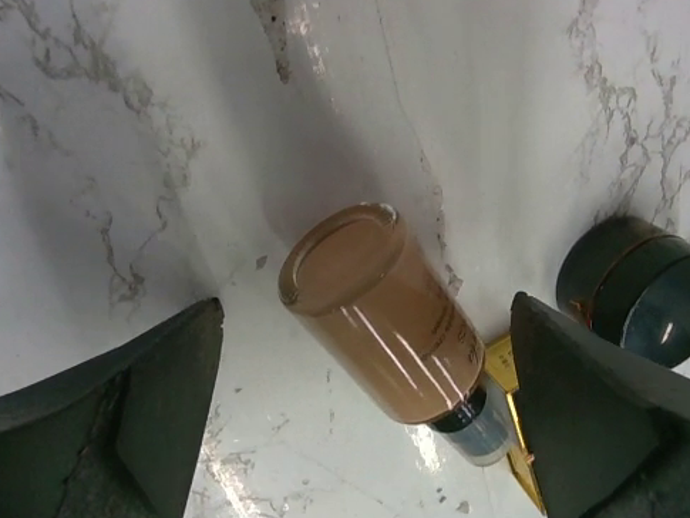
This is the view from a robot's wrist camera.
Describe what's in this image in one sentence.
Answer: A gripper's two dark fingers are positioned near a brown bottle with a clear cap lying on a worn white marbled surface, with a shiny gold item and a dark cylinder to the right.
How far from the camera would you say point (450, 80) is?
Answer: About 147 mm
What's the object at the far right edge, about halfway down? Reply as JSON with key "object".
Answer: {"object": "dark, shiny cylindrical item"}
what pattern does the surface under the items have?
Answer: grey marble-like veining on white
